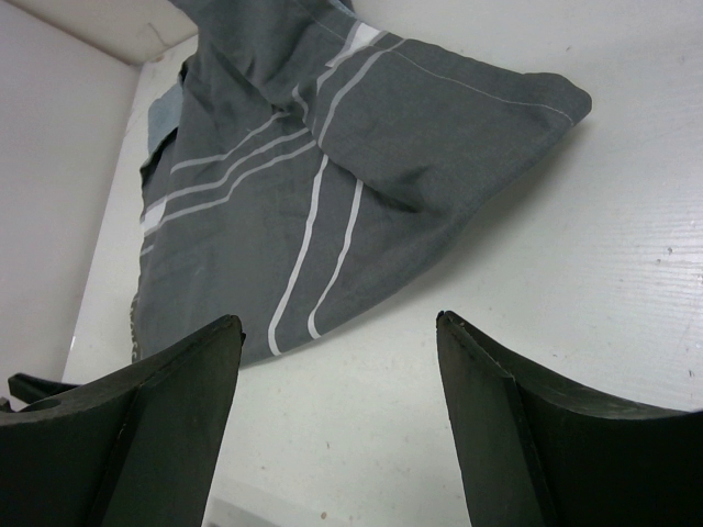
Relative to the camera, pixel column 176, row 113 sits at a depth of 53.2 cm.
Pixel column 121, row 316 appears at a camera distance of 55.6 cm.
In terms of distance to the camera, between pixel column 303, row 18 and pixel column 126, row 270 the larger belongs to pixel column 126, row 270.
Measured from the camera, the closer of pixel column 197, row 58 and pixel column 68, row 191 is pixel column 197, row 58.
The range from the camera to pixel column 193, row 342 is 11.4 cm.
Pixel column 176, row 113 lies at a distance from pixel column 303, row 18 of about 25.0 cm.
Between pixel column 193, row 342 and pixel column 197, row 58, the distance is 48.4 cm.
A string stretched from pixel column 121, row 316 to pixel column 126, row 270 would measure 6.2 cm.
